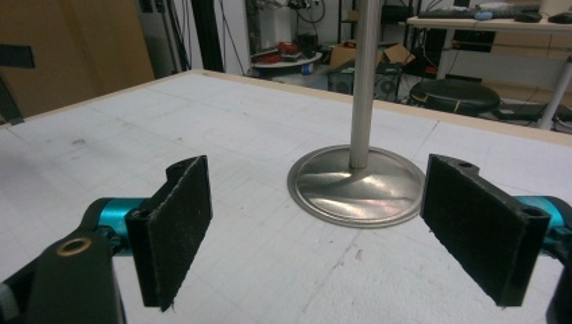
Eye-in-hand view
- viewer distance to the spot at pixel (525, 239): 6.2 cm.
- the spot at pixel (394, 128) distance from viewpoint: 42.0 cm.
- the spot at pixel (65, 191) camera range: 32.9 cm.
